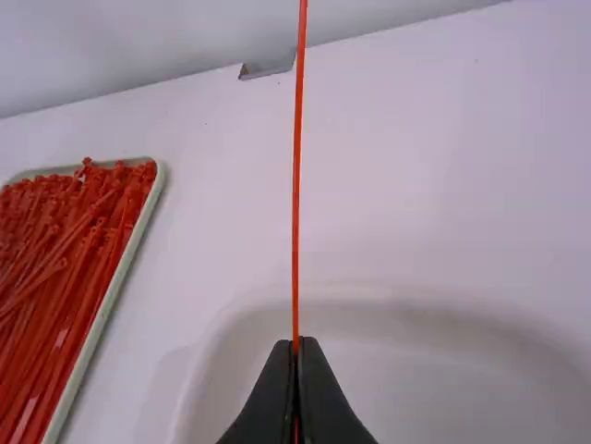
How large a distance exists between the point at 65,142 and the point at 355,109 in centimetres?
38.6

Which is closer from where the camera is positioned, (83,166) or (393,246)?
(393,246)

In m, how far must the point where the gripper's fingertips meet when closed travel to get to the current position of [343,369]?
0.121

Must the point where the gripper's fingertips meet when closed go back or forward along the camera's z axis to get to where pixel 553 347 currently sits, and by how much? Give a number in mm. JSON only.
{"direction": "forward", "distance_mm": 53}

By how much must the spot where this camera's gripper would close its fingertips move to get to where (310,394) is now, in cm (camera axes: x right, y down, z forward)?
(0.2, -0.5, -3.0)

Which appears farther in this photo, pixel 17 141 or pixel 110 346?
pixel 17 141

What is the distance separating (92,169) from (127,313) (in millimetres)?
179

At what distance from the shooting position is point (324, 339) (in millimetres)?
215

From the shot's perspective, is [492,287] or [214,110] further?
[214,110]

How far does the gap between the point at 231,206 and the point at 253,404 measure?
24.8 centimetres

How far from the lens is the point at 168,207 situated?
33.0cm

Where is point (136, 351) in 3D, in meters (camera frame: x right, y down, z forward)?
(-0.119, 0.093, 0.266)

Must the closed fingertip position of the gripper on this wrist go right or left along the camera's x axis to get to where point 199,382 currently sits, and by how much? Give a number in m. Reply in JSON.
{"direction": "left", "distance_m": 0.053}

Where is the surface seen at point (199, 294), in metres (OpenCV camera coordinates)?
(-0.072, 0.051, 0.270)

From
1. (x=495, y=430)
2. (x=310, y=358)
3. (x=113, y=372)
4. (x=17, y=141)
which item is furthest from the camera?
(x=17, y=141)

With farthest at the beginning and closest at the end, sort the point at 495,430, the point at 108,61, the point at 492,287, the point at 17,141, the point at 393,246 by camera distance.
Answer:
the point at 17,141, the point at 108,61, the point at 393,246, the point at 492,287, the point at 495,430

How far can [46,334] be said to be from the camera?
28.8cm

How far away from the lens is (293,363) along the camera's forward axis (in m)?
0.078

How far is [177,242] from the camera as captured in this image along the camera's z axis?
0.304m

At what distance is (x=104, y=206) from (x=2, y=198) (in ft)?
0.648

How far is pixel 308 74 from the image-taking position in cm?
35.0

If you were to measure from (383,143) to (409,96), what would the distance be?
0.050 metres

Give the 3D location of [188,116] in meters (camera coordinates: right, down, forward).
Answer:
(-0.117, -0.119, 0.392)

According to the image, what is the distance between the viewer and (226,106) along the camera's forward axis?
0.373 metres

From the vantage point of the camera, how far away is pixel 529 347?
157mm

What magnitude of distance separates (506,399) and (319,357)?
139 millimetres

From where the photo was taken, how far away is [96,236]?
313 mm
